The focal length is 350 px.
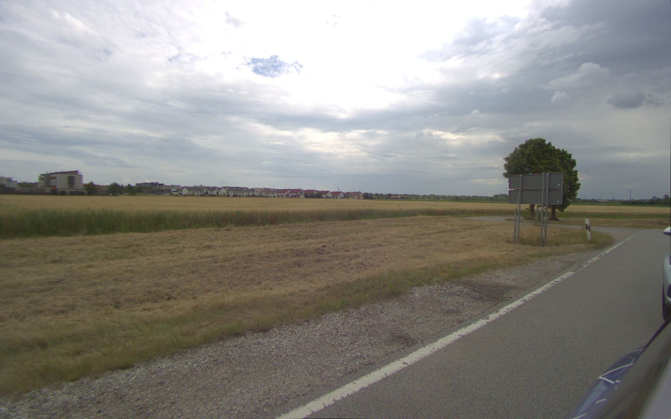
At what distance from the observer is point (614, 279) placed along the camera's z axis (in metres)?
7.03

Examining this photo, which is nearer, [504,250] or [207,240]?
[504,250]

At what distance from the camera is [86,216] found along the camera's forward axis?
14783 mm

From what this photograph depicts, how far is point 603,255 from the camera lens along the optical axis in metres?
10.2

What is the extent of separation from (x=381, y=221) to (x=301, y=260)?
56.7 ft

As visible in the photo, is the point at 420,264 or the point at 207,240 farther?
the point at 207,240

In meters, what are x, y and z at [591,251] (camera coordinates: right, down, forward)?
(8.53, 1.46, 11.35)

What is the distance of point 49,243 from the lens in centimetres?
1100

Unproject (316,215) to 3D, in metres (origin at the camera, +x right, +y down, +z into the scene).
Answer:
(-1.05, 0.71, 25.55)

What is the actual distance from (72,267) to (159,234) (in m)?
6.40

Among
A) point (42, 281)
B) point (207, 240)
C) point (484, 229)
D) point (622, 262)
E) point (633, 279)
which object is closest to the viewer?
point (42, 281)

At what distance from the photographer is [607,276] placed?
7.28m

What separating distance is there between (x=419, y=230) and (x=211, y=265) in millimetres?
12920

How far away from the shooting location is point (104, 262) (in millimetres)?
8550

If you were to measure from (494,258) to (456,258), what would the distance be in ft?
3.62

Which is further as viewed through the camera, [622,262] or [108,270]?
[622,262]

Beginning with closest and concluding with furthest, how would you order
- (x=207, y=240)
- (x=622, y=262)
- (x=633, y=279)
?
(x=633, y=279) < (x=622, y=262) < (x=207, y=240)

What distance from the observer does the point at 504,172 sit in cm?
3762

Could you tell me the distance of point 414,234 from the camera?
1686cm

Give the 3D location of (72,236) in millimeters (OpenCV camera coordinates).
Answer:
(-9810, 1122, 13161)

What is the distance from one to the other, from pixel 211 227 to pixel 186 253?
700 cm

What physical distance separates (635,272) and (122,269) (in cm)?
1140

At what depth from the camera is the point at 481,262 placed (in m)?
8.82
